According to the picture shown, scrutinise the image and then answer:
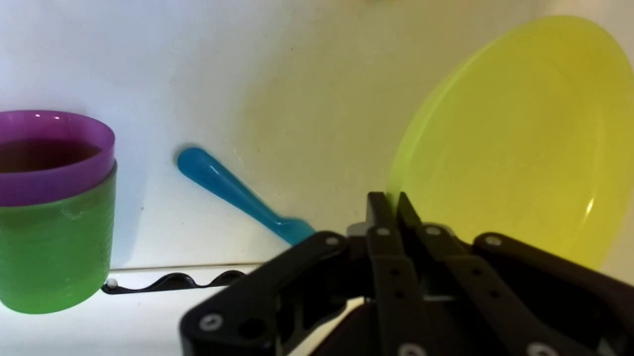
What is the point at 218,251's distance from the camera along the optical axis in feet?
0.954

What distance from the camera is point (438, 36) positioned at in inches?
10.67

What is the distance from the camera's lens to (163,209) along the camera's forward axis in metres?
0.265

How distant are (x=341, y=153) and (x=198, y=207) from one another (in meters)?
0.117

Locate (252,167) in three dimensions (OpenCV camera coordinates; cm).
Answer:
(-5.0, -0.9, 27.3)

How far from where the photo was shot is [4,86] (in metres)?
0.207

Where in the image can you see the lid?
(525, 133)

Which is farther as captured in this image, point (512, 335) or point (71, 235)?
point (71, 235)

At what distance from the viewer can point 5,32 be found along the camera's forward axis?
7.78 inches

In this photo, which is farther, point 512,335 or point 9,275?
point 9,275

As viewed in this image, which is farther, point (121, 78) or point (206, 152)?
point (206, 152)

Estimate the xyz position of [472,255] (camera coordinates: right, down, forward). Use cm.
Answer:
(4.8, 2.4, 11.5)

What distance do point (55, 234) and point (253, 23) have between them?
164 millimetres

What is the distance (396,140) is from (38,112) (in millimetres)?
243

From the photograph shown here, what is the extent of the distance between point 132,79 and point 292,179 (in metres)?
0.129

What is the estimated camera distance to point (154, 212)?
0.264m

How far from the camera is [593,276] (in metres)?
0.103

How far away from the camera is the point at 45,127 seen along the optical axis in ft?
0.708
